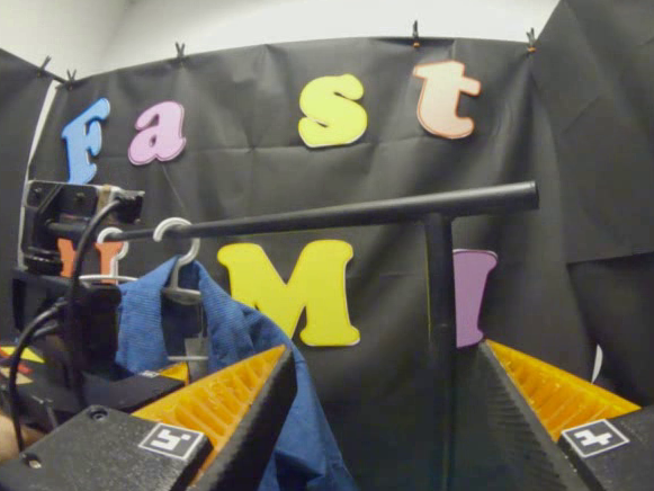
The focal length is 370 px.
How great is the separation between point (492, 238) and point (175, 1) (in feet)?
8.574

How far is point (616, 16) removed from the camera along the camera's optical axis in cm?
39.0

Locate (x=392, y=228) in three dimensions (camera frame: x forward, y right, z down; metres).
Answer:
(0.874, 0.159, -0.047)

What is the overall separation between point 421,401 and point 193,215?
2.707 feet

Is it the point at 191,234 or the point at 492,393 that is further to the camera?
the point at 191,234

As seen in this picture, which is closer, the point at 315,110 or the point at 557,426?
the point at 557,426

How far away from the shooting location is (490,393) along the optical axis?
0.123 meters

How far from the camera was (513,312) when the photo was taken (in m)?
0.807

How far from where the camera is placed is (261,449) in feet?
0.338

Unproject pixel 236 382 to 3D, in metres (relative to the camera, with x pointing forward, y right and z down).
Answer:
(0.128, -0.036, 0.060)

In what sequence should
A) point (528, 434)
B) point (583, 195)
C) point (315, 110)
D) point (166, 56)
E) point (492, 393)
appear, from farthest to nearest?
1. point (166, 56)
2. point (315, 110)
3. point (583, 195)
4. point (492, 393)
5. point (528, 434)

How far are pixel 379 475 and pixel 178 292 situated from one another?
0.857m

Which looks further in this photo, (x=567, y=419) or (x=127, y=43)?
(x=127, y=43)

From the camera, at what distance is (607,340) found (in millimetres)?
599

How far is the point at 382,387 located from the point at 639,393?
0.610 m

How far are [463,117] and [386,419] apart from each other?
0.935 metres

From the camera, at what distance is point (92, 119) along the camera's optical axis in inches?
41.54

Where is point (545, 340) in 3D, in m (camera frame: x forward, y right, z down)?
(0.764, 0.532, 0.291)

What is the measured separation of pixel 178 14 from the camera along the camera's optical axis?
5.827 ft

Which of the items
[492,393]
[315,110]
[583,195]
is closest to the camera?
[492,393]

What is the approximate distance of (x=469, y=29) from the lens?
0.956m

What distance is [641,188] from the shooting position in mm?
459

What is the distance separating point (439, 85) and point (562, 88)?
0.350 meters
